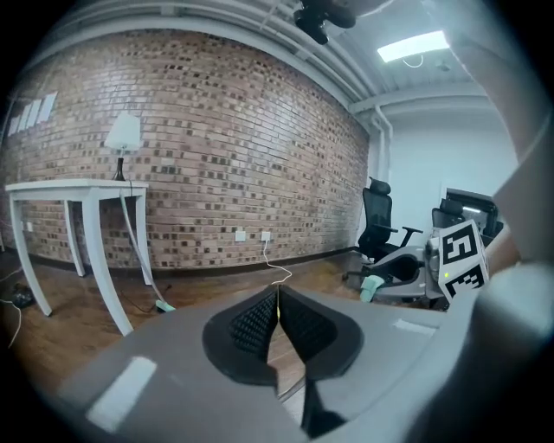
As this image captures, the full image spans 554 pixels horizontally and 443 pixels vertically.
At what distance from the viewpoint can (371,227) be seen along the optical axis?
1156mm

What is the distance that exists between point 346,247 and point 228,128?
8.088 ft

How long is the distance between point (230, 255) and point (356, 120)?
281.3 cm

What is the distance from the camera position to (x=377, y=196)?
1271mm

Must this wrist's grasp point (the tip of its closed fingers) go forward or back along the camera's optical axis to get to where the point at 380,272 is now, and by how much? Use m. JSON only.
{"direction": "forward", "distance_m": 0.104}

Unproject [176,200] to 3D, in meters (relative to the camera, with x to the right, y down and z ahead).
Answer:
(-0.758, -0.159, 0.821)

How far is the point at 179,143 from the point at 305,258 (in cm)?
178.2

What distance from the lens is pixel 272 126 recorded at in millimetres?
1074

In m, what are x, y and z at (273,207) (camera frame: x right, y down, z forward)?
(-0.039, -0.141, 1.268)

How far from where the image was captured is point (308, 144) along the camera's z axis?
4.352 feet

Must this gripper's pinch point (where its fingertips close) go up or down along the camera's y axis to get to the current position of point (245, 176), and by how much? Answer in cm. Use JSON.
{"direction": "up", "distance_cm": 43.6}

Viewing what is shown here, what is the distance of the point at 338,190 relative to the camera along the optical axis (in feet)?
5.786

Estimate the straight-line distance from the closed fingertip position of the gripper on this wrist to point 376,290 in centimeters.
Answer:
20.0

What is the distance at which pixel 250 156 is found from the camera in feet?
3.419

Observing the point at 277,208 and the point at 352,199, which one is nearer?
the point at 277,208

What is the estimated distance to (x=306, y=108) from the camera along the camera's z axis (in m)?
1.210

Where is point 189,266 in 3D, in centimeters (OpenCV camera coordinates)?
(-75.6, 38.7, 95.2)

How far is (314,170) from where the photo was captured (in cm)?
145.0

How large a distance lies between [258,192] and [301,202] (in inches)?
20.82

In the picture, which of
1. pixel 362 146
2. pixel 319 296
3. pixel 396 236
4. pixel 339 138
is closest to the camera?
pixel 319 296

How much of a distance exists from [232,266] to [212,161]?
3.058 ft

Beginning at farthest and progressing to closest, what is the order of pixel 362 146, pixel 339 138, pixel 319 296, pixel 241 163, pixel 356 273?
pixel 362 146 > pixel 339 138 > pixel 356 273 > pixel 241 163 > pixel 319 296

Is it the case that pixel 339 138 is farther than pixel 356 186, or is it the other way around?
pixel 356 186

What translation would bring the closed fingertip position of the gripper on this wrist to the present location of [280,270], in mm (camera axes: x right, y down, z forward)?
(24, 488, 1280)

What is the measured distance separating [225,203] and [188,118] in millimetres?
744

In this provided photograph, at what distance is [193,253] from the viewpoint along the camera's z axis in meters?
0.958

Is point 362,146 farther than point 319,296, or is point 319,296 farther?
point 362,146
